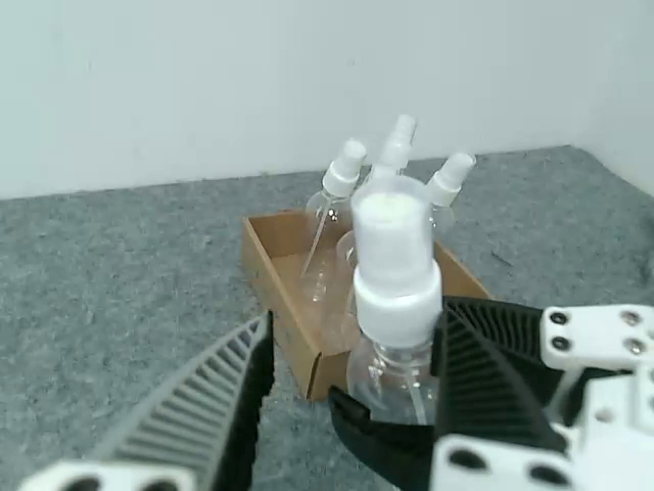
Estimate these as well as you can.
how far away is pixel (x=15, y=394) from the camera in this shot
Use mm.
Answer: Roughly 272 millimeters
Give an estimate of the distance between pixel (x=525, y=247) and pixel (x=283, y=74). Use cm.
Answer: Roughly 30.4 centimeters
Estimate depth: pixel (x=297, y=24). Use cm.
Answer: Roughly 45.2 centimeters
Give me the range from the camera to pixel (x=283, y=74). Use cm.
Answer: Roughly 48.1 centimeters
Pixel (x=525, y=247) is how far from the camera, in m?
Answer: Roughly 0.466 meters
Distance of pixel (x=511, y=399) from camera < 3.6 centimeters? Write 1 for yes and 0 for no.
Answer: 0
